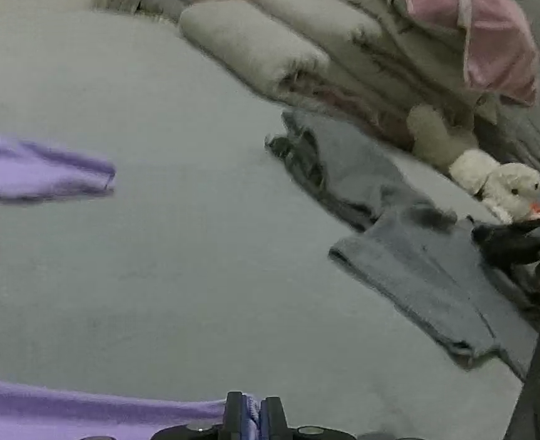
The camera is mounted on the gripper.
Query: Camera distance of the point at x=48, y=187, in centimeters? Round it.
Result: 28 centimeters
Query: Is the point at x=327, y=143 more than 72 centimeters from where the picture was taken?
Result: no
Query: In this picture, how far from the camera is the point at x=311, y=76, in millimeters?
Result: 853 millimeters
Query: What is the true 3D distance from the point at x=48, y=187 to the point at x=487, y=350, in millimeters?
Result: 350 millimeters
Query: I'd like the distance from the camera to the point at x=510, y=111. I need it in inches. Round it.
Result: 44 inches
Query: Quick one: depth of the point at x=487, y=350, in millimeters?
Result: 336 millimeters
